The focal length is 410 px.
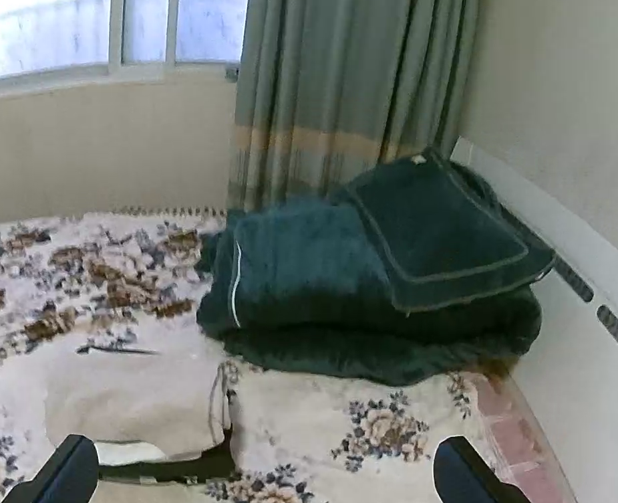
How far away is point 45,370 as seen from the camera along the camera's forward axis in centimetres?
73.0

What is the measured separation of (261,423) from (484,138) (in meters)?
1.228

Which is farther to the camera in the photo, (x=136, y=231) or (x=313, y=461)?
(x=136, y=231)

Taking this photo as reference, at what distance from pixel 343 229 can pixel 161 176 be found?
2.991 feet

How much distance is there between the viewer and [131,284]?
3.397 ft

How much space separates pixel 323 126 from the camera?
59.44 inches

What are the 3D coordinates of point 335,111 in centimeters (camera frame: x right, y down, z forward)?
(10.5, -53.0, 149.1)

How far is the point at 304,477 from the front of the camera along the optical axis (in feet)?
2.131

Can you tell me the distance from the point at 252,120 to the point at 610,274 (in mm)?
1219

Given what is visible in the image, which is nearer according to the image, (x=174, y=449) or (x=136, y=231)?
(x=174, y=449)

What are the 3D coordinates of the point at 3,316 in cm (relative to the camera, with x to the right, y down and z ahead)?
(-78.7, 13.7, 84.0)

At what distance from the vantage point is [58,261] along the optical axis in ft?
3.554

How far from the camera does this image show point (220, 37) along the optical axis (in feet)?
4.834

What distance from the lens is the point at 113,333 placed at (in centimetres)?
87.1

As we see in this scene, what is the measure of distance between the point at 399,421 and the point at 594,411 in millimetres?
480

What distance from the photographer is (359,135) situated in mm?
1557

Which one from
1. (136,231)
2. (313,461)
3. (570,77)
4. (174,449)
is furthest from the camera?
(136,231)

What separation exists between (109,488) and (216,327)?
0.421 meters

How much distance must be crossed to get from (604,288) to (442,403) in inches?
19.28

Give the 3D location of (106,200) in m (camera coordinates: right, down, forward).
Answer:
(-0.824, -0.233, 1.551)

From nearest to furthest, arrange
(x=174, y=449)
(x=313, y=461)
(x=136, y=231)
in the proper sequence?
(x=174, y=449) → (x=313, y=461) → (x=136, y=231)

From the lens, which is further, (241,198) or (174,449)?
(241,198)

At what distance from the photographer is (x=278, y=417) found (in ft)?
2.500
